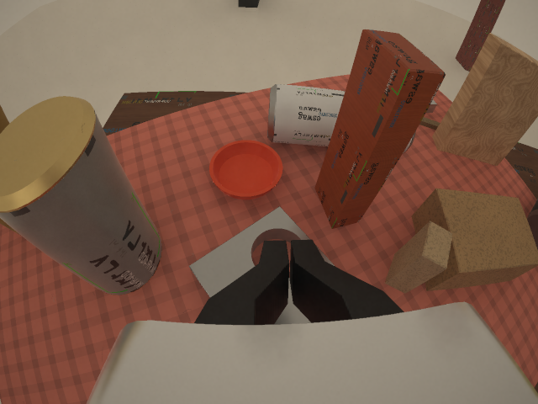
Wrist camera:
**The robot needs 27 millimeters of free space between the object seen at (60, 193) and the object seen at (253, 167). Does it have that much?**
Yes

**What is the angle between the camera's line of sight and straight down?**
Around 33°

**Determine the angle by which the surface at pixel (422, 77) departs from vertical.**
Around 1°

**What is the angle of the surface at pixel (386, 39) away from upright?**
Around 90°

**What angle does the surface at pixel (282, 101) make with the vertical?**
Around 62°

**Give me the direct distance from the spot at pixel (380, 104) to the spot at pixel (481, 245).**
Around 133 millimeters

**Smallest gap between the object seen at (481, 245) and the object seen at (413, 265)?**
Around 8 millimeters

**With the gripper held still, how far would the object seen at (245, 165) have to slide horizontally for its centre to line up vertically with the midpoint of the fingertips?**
Around 104 millimeters

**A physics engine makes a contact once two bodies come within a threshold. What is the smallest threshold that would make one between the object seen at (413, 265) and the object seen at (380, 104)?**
Around 39 millimeters

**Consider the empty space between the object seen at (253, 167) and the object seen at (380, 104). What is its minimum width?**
Around 29 millimeters

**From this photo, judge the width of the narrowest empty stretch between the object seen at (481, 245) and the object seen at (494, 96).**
Around 85 millimeters

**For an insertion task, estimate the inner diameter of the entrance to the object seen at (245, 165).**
Around 53 millimeters

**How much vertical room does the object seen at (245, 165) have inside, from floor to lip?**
Around 11 millimeters

